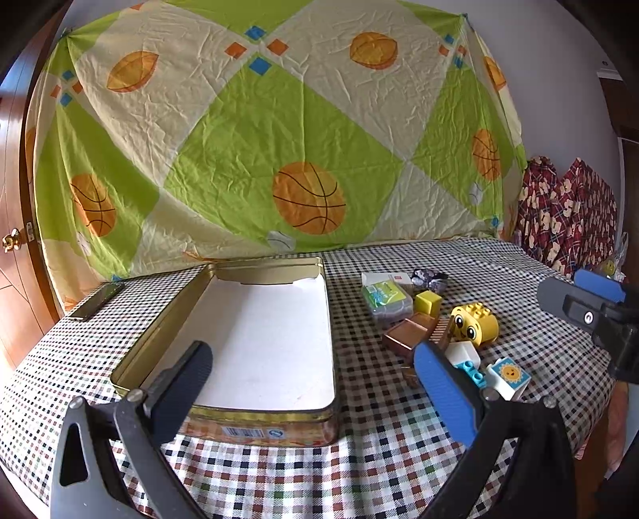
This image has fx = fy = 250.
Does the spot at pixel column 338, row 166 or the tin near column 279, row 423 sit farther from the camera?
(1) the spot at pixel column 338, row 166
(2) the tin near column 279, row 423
1

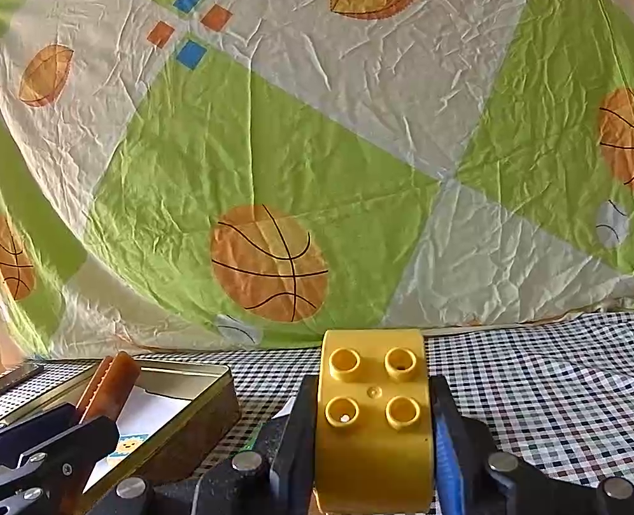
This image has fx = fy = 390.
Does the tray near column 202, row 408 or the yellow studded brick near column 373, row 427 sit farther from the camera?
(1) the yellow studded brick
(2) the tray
2

